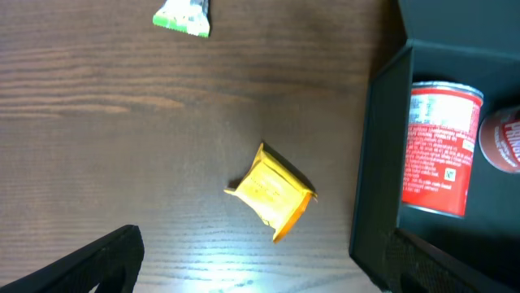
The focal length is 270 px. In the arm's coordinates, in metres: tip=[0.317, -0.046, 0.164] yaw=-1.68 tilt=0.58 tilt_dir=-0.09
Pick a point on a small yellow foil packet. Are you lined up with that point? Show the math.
Small yellow foil packet: at (271, 190)
Where the gripper would land: (263, 204)
Gap right in the image ≈ 0.008 m
Gap up in the image ≈ 0.013 m
Image right, in the arm's axes = (cos(yaw), sin(yaw)) = (cos(-1.68), sin(-1.68)) = (-0.109, -0.994)
Image up, in the arm's axes = (-sin(yaw), cos(yaw)) = (0.994, -0.109)
Move = gap right × image right + gap up × image up = 0.008 × (-0.109, -0.994) + 0.013 × (0.994, -0.109) = (0.012, -0.009) m
Goal = tip + move = (0.317, -0.046) + (0.012, -0.009) = (0.329, -0.055) m
Distance to move = √(0.012² + (-0.009)²) = 0.015 m
Lined up (within 0.02 m)? 0.015 < 0.02, so yes
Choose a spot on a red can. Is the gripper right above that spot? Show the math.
Red can: at (444, 102)
Where the gripper would land: (263, 204)
Gap right in the image ≈ 0.142 m
Gap up in the image ≈ 0.084 m
Image right, in the arm's axes = (cos(yaw), sin(yaw)) = (cos(-1.68), sin(-1.68)) = (-0.109, -0.994)
Image up, in the arm's axes = (-sin(yaw), cos(yaw)) = (0.994, -0.109)
Move = gap right × image right + gap up × image up = 0.142 × (-0.109, -0.994) + 0.084 × (0.994, -0.109) = (0.068, -0.150) m
Goal = tip + move = (0.317, -0.046) + (0.068, -0.150) = (0.385, -0.196) m
Distance to move = √(0.068² + (-0.150)²) = 0.165 m
Lined up (within 0.02 m)? 0.165 ≥ 0.02, so no
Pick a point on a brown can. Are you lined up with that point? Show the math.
Brown can: at (499, 135)
Where the gripper would land: (263, 204)
Gap right in the image ≈ 0.216 m
Gap up in the image ≈ 0.064 m
Image right, in the arm's axes = (cos(yaw), sin(yaw)) = (cos(-1.68), sin(-1.68)) = (-0.109, -0.994)
Image up, in the arm's axes = (-sin(yaw), cos(yaw)) = (0.994, -0.109)
Move = gap right × image right + gap up × image up = 0.216 × (-0.109, -0.994) + 0.064 × (0.994, -0.109) = (0.040, -0.222) m
Goal = tip + move = (0.317, -0.046) + (0.040, -0.222) = (0.357, -0.268) m
Distance to move = √(0.040² + (-0.222)²) = 0.226 m
Lined up (within 0.02 m)? 0.226 ≥ 0.02, so no
